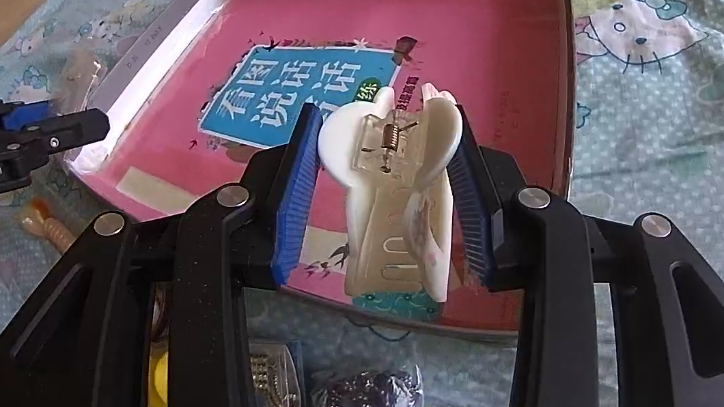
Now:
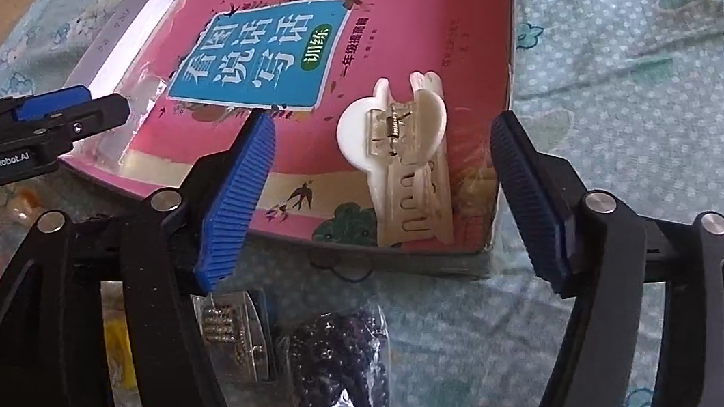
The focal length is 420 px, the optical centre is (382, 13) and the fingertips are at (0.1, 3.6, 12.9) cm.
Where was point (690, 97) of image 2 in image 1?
[719, 190]
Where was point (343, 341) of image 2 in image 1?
[381, 398]
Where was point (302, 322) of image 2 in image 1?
[342, 378]
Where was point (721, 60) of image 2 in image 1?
out of view
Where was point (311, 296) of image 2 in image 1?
[347, 350]
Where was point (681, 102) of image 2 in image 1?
[710, 194]
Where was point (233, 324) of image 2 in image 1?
[268, 372]
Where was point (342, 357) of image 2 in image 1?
out of view
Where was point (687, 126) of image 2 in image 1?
[713, 218]
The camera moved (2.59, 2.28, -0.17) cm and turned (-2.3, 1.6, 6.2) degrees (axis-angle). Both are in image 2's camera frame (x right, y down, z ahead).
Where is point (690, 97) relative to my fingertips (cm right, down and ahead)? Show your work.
Same point in image 1: (719, 190)
Lens distortion: too large to triangulate
Depth ≈ 14.0 cm
Right of the camera ≈ 13.1 cm
Down from the camera ≈ 3.6 cm
From the fingertips = (right, down, depth) - fingertips = (13.1, 3.6, 14.0) - (0.1, 3.6, 12.9) = (13.0, 0.0, 1.1) cm
Would closing now pinch that exact spot? no
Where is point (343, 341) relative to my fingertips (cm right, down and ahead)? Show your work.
Same point in image 1: (381, 398)
Lens distortion: too large to triangulate
Depth ≈ 11.5 cm
Right of the camera ≈ -1.4 cm
Down from the camera ≈ 11.7 cm
From the fingertips = (right, down, depth) - fingertips = (-1.4, 11.7, 11.5) - (0.1, 3.6, 12.9) = (-1.5, 8.1, -1.4) cm
Would closing now pinch that exact spot? no
